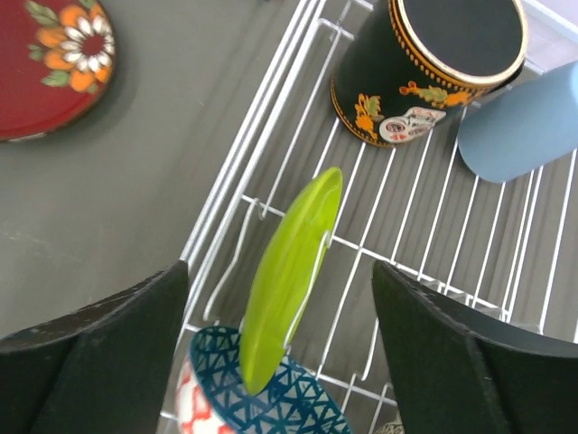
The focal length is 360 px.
Looking at this photo, what's the depth of point [559, 183], in inches? Leave out the unit.
15.6
Looking at this photo, what's the depth of point [39, 115], in inches? Leave out the unit.
10.3
Looking at this photo, what's the depth of the upright lime-green plate at [289, 272], in inches? Leave out the unit.
7.5
Looking at this photo, what's the depth of point [294, 256], in inches? Leave out the unit.
7.4
Looking at this photo, what's the depth of point [312, 232], in inches? Leave out the unit.
8.2
Looking at this photo, what's the depth of the blue-patterned bowl at [272, 398], in inches? Leave out the unit.
10.3
is point [359, 203] closer than 8 inches to the camera
Write 1 for yes and 0 for no.
0
delta depth point [45, 85] vs point [425, 27], in inches? Leave out the unit.
2.0
